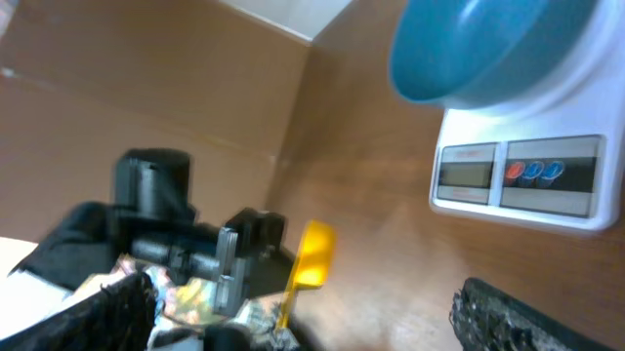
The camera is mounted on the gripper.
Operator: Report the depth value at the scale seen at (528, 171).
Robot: 248 mm.
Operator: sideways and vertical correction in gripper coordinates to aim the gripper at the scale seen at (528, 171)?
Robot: 172 mm right, 29 mm down.
